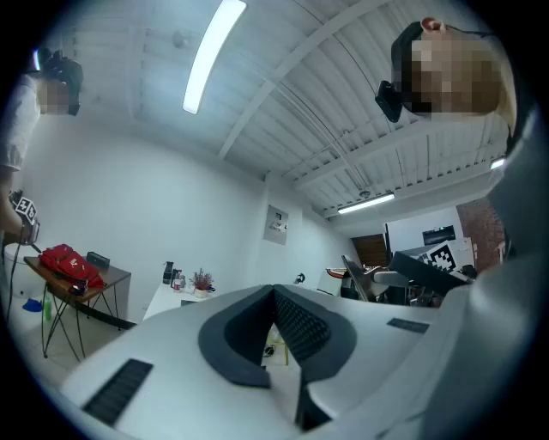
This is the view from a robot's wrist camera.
Q: Please compute the straight-line distance between the spot at <214, 222> and the spot at <169, 232>. Measure in metres. Just the number.
A: 0.73
Q: How far is the spot at <238, 234> from me, looking through this camera (metres)? Just the number.
A: 2.27
Q: How much is the distance from the spot at <197, 126> to the spot at <394, 169> (metres)? Just the number.
A: 4.23
Q: Find out if the spot at <197, 126> is farther than 1 metre from the camera
A: yes
Q: If I'm looking through this camera, how far away is the spot at <169, 232> (metres)? Just the number.
A: 1.53
Q: Estimate depth: the spot at <253, 133>. Measure in metres. Just the number.
A: 2.06
Q: distance from camera to the spot at <214, 222> (metres)? Just the number.
A: 2.04
Q: Do you think the spot at <394, 169> or the spot at <363, 252> is closer to the camera?
A: spot at <394, 169>
